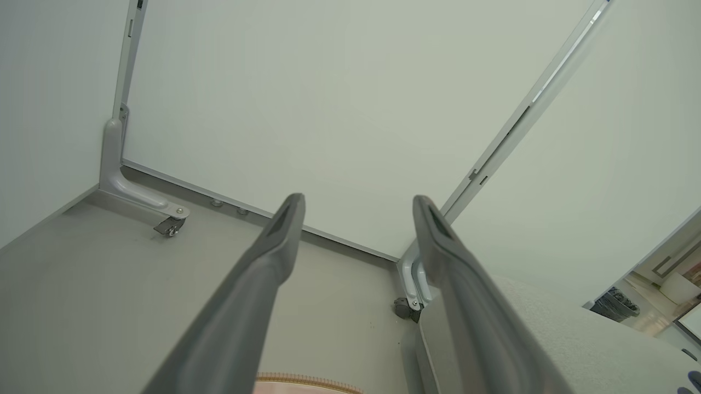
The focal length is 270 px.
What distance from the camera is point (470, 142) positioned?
0.80 metres

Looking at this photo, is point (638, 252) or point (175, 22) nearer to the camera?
point (175, 22)

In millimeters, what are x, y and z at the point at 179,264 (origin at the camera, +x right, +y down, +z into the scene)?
(-420, 187, 652)

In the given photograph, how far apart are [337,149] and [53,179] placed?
23.79 inches

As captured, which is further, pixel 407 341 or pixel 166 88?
pixel 407 341

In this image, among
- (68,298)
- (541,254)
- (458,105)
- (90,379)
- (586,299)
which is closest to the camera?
(90,379)

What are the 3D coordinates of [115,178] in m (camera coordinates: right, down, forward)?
(-0.557, -0.025, 0.617)

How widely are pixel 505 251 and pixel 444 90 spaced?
68.1cm

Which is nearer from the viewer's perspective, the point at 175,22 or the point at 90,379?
the point at 90,379

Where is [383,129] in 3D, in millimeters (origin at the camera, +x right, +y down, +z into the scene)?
(92, -168, 757)

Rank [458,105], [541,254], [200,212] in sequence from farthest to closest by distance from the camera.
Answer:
1. [541,254]
2. [200,212]
3. [458,105]

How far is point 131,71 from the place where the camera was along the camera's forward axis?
0.62 metres

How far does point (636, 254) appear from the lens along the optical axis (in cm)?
108.4

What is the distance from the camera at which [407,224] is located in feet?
3.03

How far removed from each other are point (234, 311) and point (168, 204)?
0.76m

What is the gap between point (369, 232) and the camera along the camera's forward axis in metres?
0.93

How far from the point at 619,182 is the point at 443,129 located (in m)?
0.71

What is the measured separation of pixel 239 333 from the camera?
0.06 metres

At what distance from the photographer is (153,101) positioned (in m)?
0.66

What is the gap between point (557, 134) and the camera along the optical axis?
81.1cm

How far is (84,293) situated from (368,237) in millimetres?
733

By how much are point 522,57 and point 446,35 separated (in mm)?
224

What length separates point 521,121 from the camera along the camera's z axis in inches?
31.18
